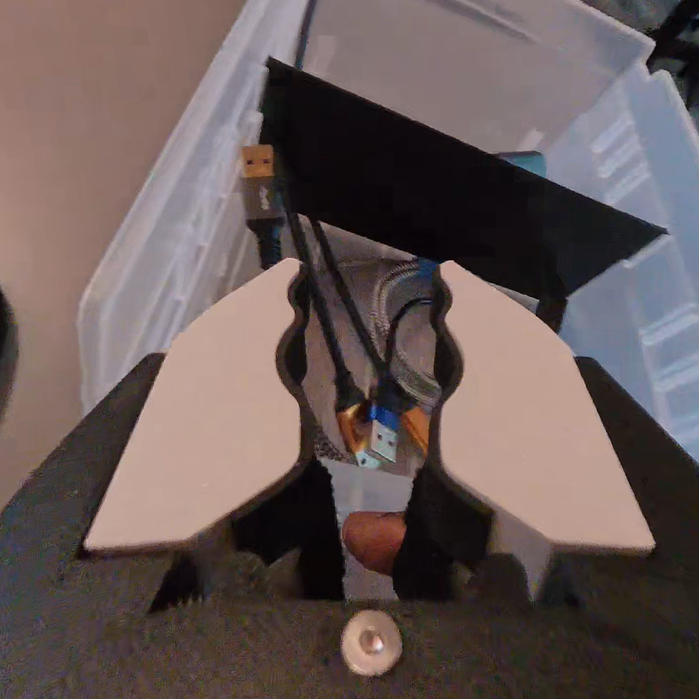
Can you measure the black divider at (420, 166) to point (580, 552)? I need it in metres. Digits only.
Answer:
0.18
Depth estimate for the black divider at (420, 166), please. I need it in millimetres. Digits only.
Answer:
213
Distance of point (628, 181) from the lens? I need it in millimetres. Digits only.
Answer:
259
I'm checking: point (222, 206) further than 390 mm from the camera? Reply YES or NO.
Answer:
NO
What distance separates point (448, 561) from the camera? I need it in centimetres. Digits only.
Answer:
18
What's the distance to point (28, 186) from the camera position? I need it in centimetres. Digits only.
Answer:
21
